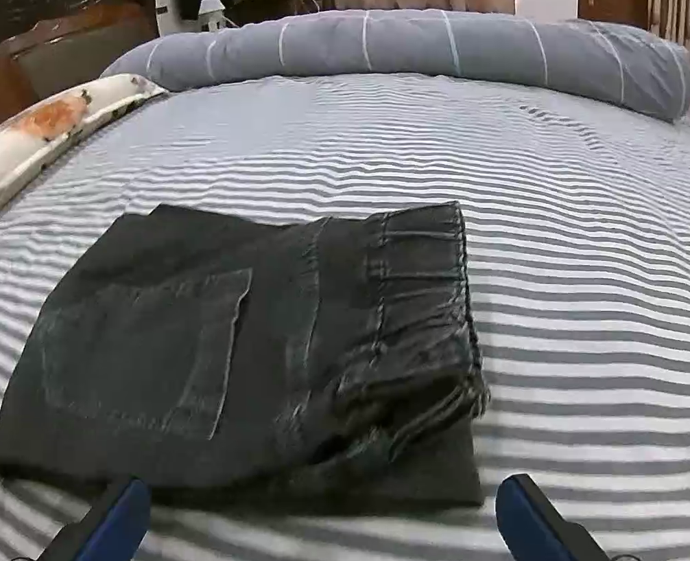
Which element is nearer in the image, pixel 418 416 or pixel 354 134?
pixel 418 416

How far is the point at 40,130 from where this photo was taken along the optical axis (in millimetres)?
581

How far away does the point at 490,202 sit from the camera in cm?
37.3

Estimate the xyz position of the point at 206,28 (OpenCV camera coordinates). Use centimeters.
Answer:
(-68.5, -136.0, 185.2)

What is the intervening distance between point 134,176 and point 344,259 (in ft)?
1.270

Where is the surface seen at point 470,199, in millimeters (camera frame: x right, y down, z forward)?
(115, -78, 376)

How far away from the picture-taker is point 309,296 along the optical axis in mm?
241

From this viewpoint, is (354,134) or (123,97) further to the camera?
(123,97)

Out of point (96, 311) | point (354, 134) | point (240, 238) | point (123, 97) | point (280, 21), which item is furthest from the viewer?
point (280, 21)

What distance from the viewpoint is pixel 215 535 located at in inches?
6.21

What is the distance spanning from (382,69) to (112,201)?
667 mm

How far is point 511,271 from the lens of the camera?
0.290 m

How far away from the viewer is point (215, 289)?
0.270m

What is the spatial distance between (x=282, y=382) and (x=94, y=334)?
146 millimetres

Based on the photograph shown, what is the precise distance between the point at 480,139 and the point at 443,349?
41.4cm

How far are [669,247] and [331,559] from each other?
1.311ft

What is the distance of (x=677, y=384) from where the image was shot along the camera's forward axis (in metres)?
0.203

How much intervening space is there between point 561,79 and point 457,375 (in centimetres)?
91.3

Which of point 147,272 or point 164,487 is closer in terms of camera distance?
point 164,487

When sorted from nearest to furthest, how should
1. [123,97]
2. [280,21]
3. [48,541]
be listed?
[48,541] < [123,97] < [280,21]

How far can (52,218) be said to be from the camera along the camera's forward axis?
0.438 meters

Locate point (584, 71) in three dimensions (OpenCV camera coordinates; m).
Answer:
(0.538, -0.500, 0.766)

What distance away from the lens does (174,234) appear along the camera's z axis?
1.077 feet
